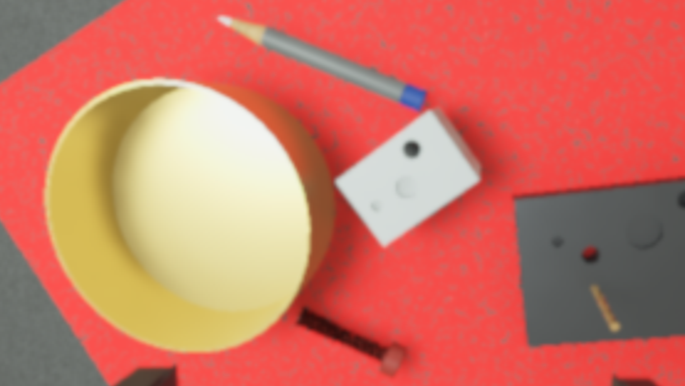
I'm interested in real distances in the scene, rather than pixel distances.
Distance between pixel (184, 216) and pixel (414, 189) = 178 mm
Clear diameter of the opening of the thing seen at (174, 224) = 162 mm
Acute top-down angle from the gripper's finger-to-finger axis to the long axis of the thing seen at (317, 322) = 23 degrees
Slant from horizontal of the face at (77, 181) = 89 degrees
